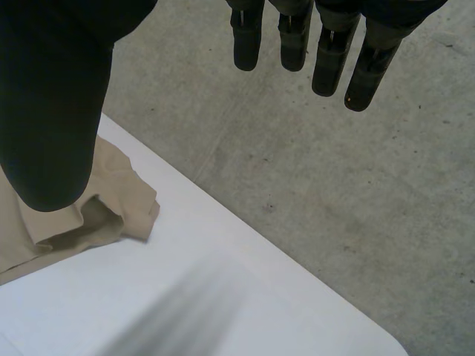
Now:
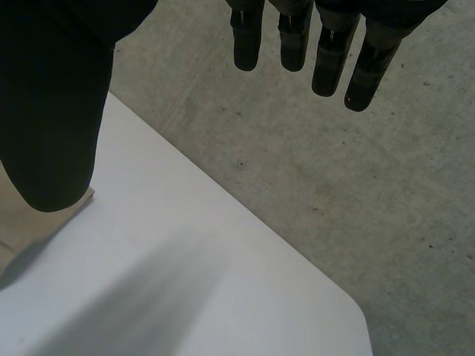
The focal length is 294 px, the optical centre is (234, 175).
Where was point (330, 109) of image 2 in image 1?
[353, 151]
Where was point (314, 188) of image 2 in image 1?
[344, 227]
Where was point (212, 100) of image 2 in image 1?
[240, 148]
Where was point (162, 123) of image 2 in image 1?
[195, 171]
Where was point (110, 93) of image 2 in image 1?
[145, 146]
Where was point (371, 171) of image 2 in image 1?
[400, 208]
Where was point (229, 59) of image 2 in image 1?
[254, 111]
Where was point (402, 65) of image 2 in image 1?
[420, 106]
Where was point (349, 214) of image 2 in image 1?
[381, 251]
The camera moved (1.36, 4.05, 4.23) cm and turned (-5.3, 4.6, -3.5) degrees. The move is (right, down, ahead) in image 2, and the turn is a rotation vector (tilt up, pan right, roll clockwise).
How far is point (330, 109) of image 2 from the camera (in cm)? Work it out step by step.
Same point in image 1: (353, 151)
Lens distortion: small
Without the rotation = (353, 151) rotated by (5.3, -4.6, 3.5) degrees = (329, 131)
Shift in y = 131 - 109 = 22 px
Pixels from centre = 131 - 175 = -44 px
Depth = (focal length × move down - pixels from centre × move ahead) / shift = (294 × 4.05 - (-44) × 4.23) / 22 = (1190.7 - (-186.12)) / 22 = 1376.82 / 22 = 62.6 cm
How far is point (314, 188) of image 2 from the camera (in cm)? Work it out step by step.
Same point in image 1: (344, 227)
Lens distortion: small
Without the rotation = (344, 227) rotated by (5.3, -4.6, 3.5) degrees = (314, 204)
Shift in y = 204 - 188 = 16 px
Pixels from centre = 204 - 175 = 29 px
Depth = (focal length × move down - pixels from centre × move ahead) / shift = (294 × 4.05 - 29 × 4.23) / 16 = (1190.7 - 122.67) / 16 = 1068.03 / 16 = 66.8 cm
